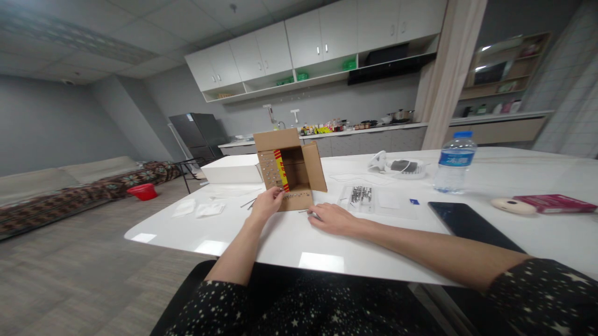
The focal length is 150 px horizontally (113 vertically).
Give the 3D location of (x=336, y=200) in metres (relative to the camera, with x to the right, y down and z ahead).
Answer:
(0.124, 0.131, 0.482)

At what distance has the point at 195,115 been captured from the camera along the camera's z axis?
248.9 cm

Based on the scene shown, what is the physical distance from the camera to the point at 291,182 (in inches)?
24.24

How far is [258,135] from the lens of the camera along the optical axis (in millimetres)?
479

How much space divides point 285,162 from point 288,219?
31.5 centimetres

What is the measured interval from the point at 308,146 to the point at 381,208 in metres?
0.313

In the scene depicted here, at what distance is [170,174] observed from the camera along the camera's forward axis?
3897mm

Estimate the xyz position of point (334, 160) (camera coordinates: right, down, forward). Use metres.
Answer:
(0.221, -0.081, 0.914)

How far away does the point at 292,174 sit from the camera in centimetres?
62.3

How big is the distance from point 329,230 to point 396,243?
0.125 m

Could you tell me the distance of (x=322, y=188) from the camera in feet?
1.425

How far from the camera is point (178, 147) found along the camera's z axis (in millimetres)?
3647

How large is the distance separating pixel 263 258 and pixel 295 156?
46.2cm

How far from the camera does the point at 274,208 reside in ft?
1.290

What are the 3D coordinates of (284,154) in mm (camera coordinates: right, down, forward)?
(-62, -90, 633)

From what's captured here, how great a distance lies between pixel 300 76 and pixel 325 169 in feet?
7.376

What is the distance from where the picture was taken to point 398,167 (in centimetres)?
57.1
